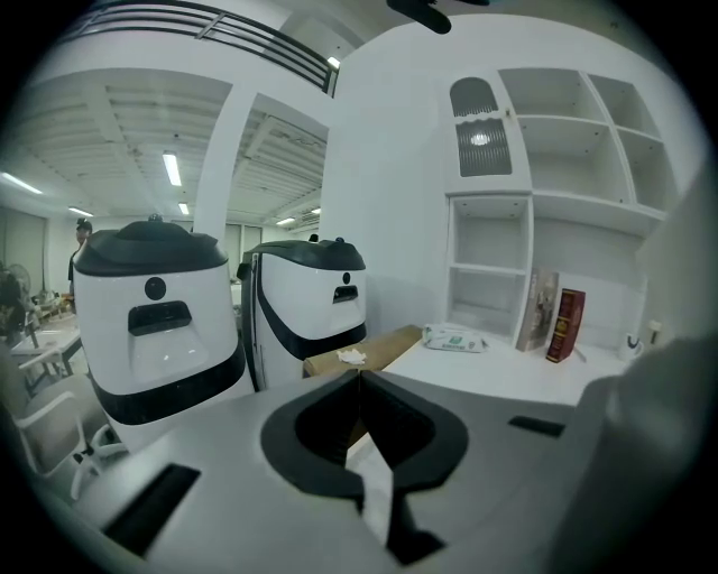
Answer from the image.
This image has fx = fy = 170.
the spot at (269,385) distance from lens = 69.2 cm
farther item, the spot at (431,339) vs the spot at (472,246) = the spot at (472,246)
lens-to-spot at (439,317) distance = 62.5 cm
the spot at (472,246)–the spot at (427,211) distance = 30.5 cm
the spot at (425,286) camera distance = 88.0 cm
larger camera distance the spot at (445,198) or the spot at (427,211) = the spot at (427,211)
